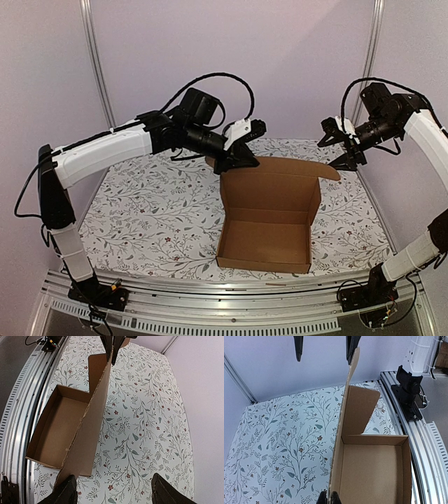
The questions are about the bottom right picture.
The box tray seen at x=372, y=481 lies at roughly 32.7 cm from the camera.
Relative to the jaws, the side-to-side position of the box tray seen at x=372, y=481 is 11.7 cm to the right.
